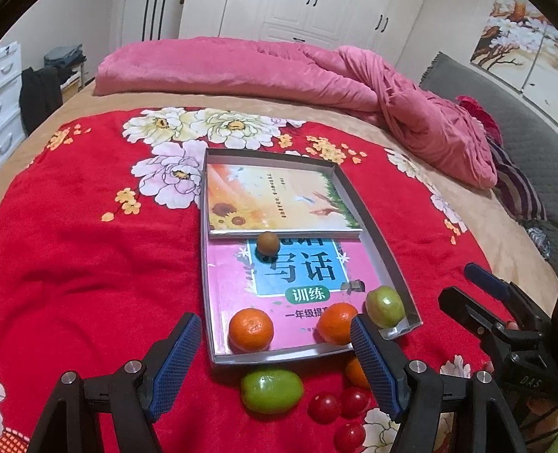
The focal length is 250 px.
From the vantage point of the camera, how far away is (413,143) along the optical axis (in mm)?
652

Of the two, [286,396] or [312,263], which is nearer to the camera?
[286,396]

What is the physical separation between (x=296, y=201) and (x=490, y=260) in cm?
48.8

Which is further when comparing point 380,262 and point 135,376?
point 380,262

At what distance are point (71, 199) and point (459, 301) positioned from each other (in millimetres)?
416

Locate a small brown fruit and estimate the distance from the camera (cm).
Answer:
(268, 242), 26.3 cm

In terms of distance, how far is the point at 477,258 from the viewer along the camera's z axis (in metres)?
0.377

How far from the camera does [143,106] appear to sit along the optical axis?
481 millimetres

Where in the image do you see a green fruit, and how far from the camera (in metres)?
[384,306], 0.226 metres

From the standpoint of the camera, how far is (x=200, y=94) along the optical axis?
58.4 cm

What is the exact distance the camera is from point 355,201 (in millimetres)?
366

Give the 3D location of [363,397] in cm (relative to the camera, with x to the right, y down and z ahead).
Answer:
(8.0, 15.6, 17.8)

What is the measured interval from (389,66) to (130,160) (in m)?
0.912

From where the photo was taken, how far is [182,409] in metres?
0.145

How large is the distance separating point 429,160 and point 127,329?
33.40 inches

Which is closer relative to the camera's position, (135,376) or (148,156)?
(135,376)

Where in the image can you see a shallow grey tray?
[379, 234]

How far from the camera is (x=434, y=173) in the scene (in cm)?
64.1

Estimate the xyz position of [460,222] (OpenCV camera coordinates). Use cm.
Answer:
(40.9, -2.0, 44.6)

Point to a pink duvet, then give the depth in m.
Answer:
(283,71), 0.646 m

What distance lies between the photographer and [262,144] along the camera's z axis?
0.432 meters
